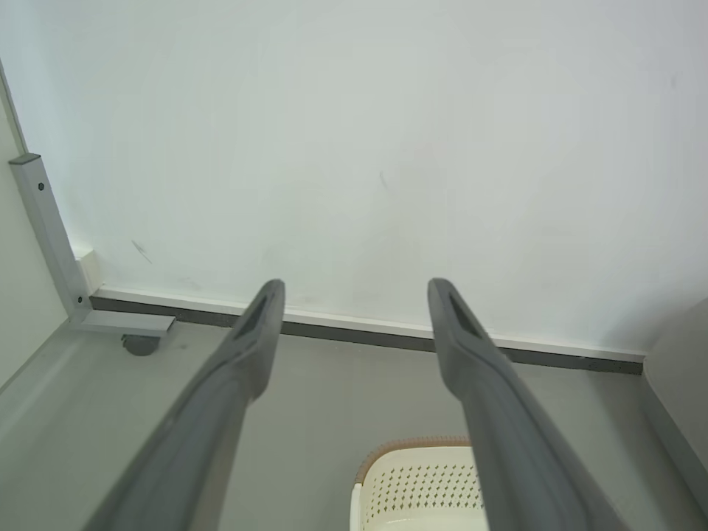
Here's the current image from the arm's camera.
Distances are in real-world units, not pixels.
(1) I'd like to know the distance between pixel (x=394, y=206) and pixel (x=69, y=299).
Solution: 22.1 inches
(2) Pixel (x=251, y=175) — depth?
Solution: 22.7 inches
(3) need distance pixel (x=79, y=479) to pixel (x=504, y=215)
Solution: 29.4 inches
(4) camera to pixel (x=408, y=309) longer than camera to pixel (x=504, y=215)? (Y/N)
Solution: Y
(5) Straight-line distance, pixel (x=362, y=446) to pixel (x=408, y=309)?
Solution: 10.4 inches
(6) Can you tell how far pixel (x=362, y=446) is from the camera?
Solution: 23.0 inches
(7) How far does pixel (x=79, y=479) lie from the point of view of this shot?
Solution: 18.8 inches
